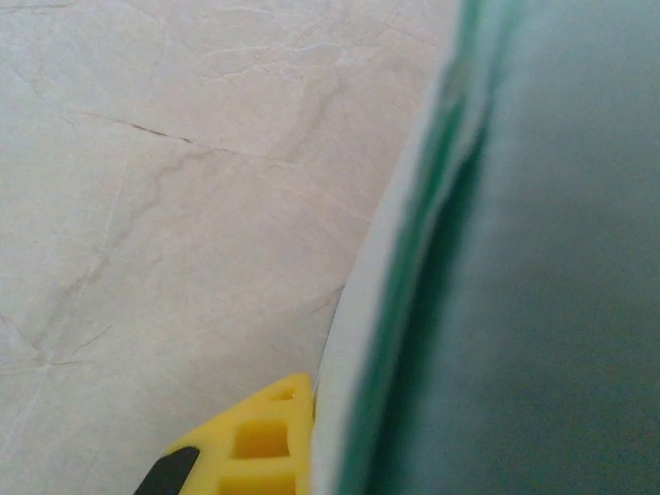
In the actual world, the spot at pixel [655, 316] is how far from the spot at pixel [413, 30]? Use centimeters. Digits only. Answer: 13.5
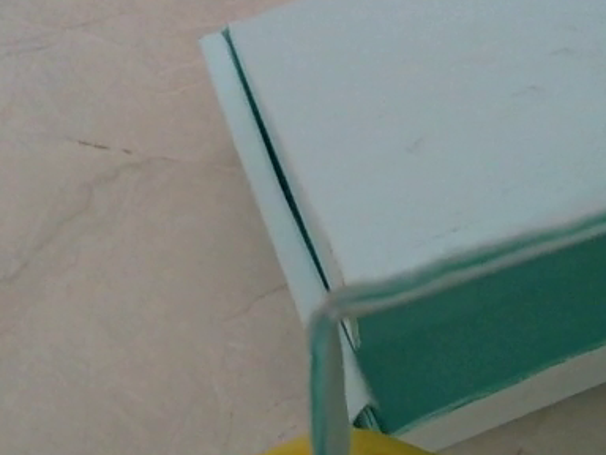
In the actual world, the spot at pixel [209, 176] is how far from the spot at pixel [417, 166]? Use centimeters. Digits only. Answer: 9.4
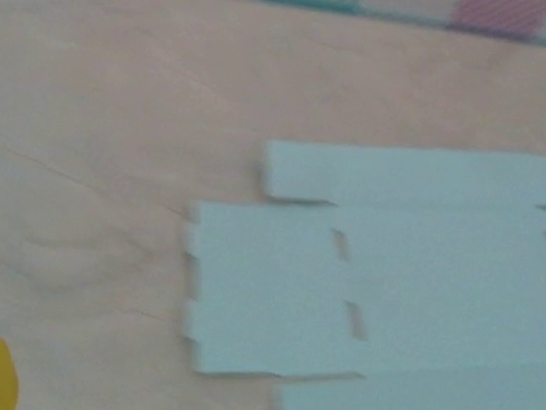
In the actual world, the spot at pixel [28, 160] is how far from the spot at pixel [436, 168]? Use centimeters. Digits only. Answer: 26.0
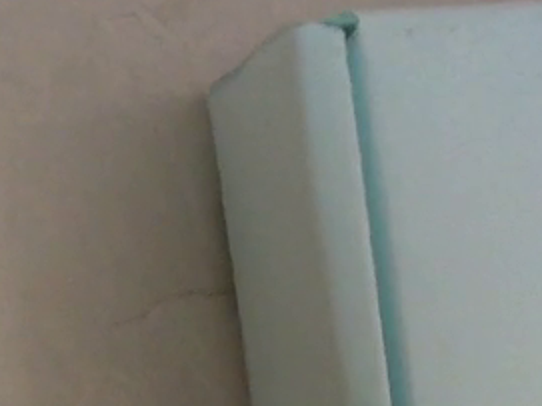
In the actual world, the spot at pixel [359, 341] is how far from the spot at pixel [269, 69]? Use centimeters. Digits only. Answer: 3.8
